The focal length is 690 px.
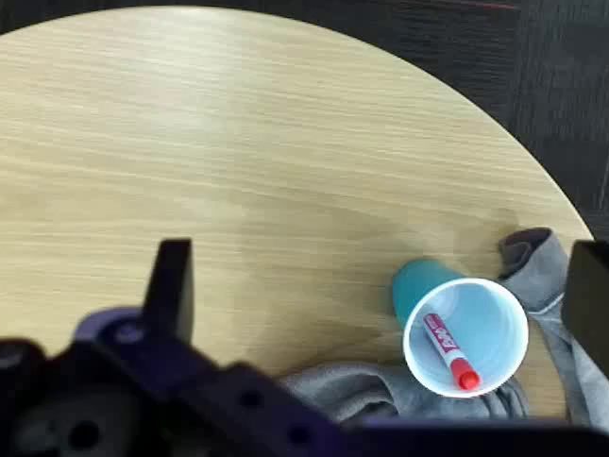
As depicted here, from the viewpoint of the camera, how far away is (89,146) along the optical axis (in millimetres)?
601

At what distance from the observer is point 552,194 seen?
0.670 metres

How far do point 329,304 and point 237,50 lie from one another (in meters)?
0.251

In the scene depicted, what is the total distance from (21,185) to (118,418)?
1.768 ft

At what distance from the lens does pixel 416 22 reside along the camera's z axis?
1.390 meters

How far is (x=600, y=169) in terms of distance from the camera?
1500mm

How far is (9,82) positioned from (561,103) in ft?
3.880

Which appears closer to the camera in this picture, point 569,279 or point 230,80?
point 569,279

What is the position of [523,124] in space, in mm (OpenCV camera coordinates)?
(447, -217, 1458)

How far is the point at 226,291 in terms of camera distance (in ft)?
2.121

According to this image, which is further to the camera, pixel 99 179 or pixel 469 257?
pixel 469 257

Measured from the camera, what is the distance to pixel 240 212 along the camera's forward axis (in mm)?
633

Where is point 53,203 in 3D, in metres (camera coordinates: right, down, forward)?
(-0.227, -0.022, 0.607)

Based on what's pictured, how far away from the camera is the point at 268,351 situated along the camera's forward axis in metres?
0.665

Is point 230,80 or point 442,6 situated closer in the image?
point 230,80

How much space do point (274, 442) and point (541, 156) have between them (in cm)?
148.7

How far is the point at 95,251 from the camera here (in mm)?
622
